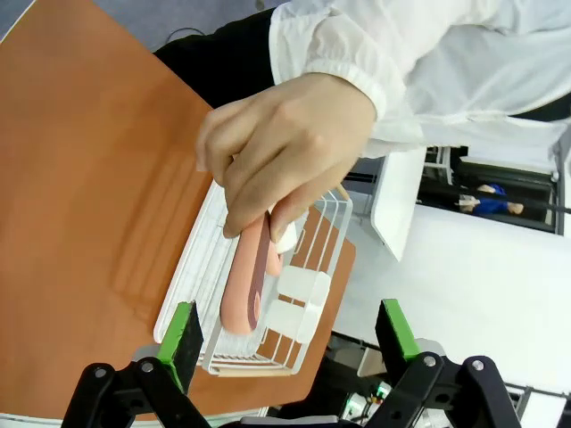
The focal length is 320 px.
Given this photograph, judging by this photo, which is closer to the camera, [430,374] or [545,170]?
[430,374]

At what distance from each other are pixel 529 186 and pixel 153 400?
5.614m

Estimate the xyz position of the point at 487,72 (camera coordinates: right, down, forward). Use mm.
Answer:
(328, -236, 413)

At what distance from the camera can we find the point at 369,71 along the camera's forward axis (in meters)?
0.242

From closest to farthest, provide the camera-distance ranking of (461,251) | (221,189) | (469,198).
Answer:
(221,189) → (461,251) → (469,198)

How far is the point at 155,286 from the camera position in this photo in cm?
49.8

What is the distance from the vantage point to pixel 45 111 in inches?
12.29

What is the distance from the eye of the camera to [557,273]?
1260mm

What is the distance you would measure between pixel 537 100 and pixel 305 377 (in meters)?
1.031

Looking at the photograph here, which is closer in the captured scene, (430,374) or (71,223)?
(430,374)

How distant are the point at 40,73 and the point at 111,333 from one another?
1.278ft

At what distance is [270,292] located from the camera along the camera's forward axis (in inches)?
28.48

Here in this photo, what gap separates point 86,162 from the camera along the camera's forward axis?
1.230 feet

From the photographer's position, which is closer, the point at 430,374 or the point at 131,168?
the point at 430,374

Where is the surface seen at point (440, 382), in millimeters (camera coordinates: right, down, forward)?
(52, 54, 90)

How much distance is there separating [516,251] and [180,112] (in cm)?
171.9

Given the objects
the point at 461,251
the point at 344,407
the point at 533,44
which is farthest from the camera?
the point at 344,407

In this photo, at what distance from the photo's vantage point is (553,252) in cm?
130.6

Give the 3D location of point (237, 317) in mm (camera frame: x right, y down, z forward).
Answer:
(-25, 52, 162)

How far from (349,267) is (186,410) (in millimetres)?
1106

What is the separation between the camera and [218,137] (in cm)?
22.2

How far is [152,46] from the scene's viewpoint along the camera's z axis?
45.56 inches

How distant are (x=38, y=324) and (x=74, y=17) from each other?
1.370 ft
